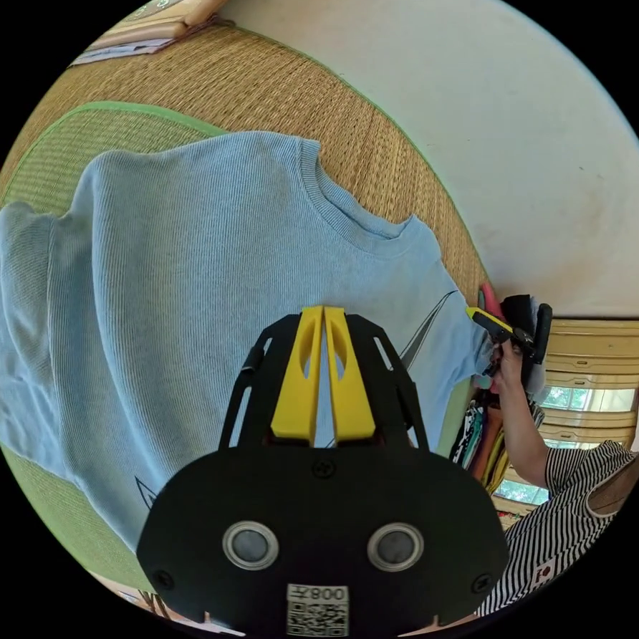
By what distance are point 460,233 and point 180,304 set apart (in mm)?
705

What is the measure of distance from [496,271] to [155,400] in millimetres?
1203

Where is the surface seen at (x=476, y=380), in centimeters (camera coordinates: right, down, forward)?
(64.0, 25.1, 65.6)

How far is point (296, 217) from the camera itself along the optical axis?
18.9 cm

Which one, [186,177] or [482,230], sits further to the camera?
[482,230]

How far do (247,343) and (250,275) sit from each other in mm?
60

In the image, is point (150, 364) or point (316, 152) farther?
point (316, 152)

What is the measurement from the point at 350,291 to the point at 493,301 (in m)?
0.790

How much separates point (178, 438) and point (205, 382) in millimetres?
63

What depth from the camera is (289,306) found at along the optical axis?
19.5 centimetres

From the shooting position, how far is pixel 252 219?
6.37 inches

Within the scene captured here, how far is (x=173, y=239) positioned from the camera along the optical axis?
0.423 feet

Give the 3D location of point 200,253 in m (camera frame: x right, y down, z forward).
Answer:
(-0.097, -0.053, 0.142)

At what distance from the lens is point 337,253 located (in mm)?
223

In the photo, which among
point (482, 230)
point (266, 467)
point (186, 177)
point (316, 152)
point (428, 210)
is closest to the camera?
point (266, 467)

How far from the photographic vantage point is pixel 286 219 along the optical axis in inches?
7.20

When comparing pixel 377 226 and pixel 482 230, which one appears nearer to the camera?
pixel 377 226

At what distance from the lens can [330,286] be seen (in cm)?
22.3

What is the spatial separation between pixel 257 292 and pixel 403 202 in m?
0.316

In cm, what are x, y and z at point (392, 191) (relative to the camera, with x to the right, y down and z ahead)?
(12.6, -22.0, 29.3)

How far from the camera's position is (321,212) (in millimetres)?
204

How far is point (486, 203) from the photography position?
407mm

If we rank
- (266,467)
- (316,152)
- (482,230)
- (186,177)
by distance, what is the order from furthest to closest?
1. (482,230)
2. (316,152)
3. (186,177)
4. (266,467)
